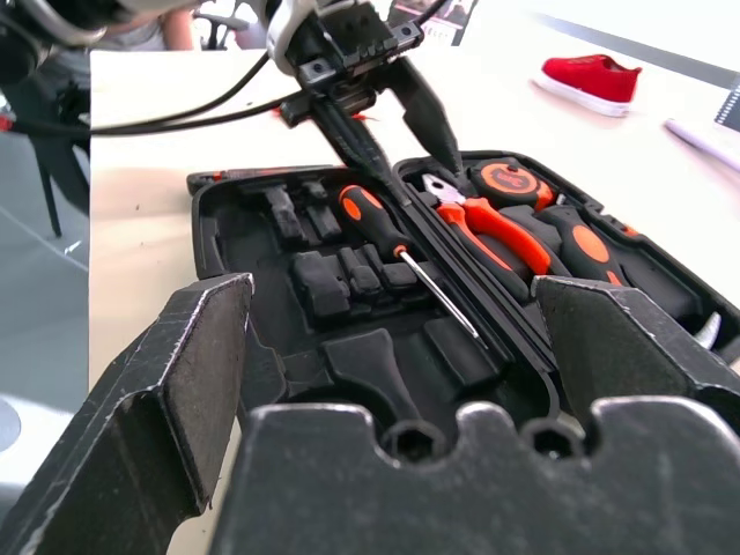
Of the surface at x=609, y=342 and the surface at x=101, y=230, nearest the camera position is the surface at x=609, y=342.
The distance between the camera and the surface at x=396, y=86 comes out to 288 millimetres.
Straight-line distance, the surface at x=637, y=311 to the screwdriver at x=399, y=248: 208 millimetres.
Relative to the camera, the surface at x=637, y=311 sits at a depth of 69 millimetres.
